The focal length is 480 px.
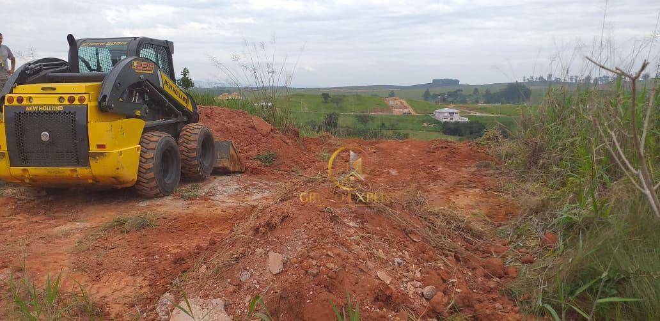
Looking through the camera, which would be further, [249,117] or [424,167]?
[249,117]

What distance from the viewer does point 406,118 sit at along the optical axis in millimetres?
12836

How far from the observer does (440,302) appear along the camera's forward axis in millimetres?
2943

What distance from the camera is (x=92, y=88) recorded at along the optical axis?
16.5 feet

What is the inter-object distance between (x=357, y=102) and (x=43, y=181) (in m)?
11.4

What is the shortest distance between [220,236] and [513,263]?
7.80 feet

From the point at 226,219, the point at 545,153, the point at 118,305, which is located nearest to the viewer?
the point at 118,305

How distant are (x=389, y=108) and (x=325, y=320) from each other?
11.9 metres

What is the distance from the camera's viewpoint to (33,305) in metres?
2.97

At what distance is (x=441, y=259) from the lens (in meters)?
3.45

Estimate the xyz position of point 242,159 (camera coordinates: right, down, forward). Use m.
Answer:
(-1.42, -0.02, 7.77)

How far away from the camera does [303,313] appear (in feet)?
8.70

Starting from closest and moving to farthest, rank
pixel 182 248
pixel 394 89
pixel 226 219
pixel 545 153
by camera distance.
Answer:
pixel 182 248
pixel 226 219
pixel 545 153
pixel 394 89

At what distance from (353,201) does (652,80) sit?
11.0 ft

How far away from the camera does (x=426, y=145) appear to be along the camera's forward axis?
10125mm

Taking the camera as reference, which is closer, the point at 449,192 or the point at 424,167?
the point at 449,192

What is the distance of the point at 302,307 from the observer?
267 centimetres

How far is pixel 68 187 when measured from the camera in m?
5.33

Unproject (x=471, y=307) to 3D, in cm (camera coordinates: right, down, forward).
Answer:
(87, 91, 296)

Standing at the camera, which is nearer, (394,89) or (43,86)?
(43,86)

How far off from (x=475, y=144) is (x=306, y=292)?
754 centimetres

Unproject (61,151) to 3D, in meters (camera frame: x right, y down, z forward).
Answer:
(-2.80, -0.10, 4.97)

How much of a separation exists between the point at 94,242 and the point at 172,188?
5.91ft
